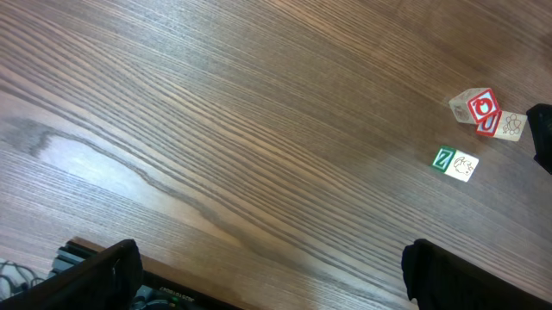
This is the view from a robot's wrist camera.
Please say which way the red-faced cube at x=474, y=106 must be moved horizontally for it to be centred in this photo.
left

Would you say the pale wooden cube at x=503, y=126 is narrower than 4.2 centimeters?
yep

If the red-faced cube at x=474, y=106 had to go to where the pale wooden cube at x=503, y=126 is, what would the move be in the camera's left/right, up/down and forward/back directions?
3.5 centimeters right, 2.1 centimeters down, 0.5 centimeters forward

